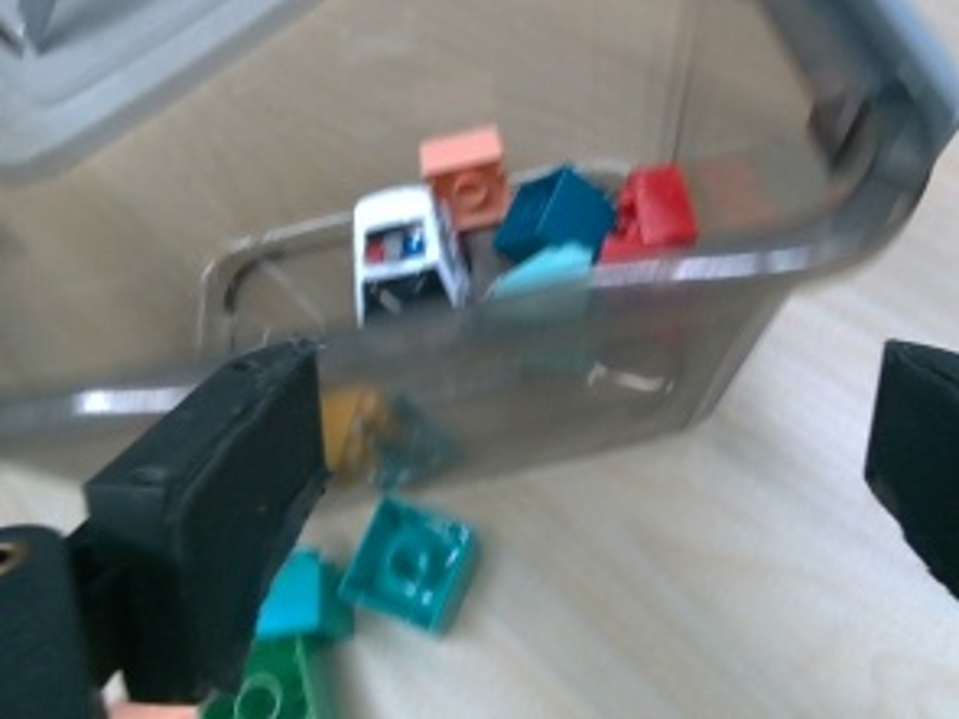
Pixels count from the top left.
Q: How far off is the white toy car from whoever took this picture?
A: Roughly 239 millimeters.
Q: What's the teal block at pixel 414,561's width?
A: 34 millimeters, roughly.
